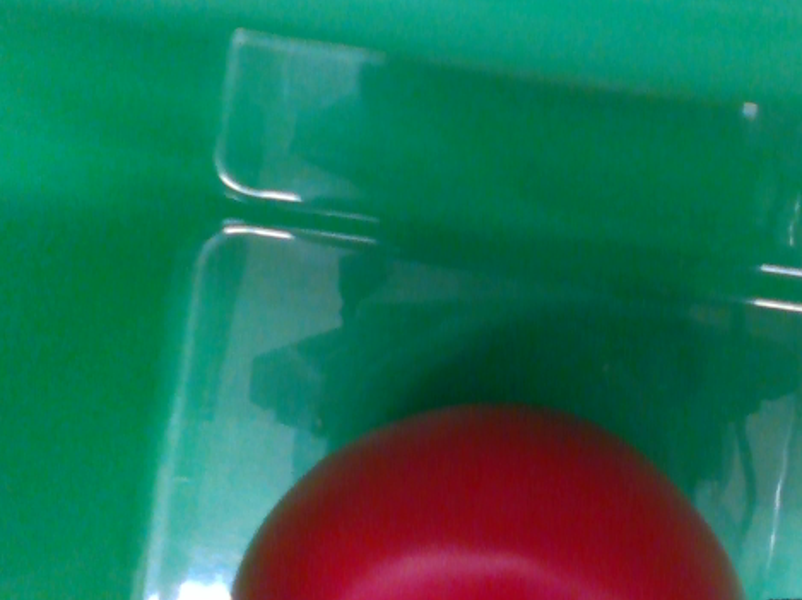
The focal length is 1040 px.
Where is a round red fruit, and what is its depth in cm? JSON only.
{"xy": [486, 544], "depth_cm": 12.4}
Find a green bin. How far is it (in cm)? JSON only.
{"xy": [501, 166], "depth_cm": 18.1}
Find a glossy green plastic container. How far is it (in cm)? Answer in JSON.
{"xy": [91, 356], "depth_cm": 16.4}
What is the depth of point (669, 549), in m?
0.130
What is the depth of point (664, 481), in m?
0.147
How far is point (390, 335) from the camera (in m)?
0.186
